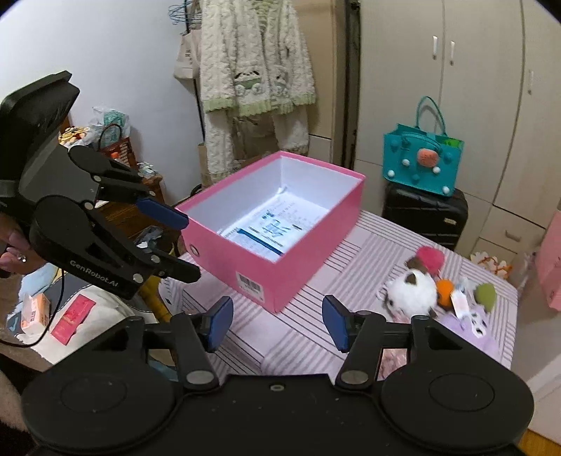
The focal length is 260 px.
Operator: Is the spot at pixel (214,109) set back farther from the camera than the spot at pixel (439,338)? (yes/no)
Robot: Yes
Operator: Work out how far the fluffy cream knitted garment located at (256,74) is from the camera's viewpoint. Report lengths in cm.
Robot: 87.0cm from the camera.
Operator: I'd like the distance from the camera to the spot at pixel (477,268). Report lengths in cm.
Robot: That's 40.4cm.
Operator: Tell me the distance between the camera and the spot at pixel (293,46). Report lengths in cm.
Robot: 90.2cm or so.
Operator: What distance separates the spot at pixel (274,228) from the camera in cm?
Robot: Roughly 47.9cm from the viewpoint.
Operator: Straight-line distance, the spot at pixel (293,46) to the fluffy cream knitted garment located at (256,74) in cm?
Robot: roughly 25.0cm
Operator: Tell me how far into the scene the spot at pixel (144,88) sits, measured from the camera. Report lengths in cm.
Robot: Around 109.1cm.
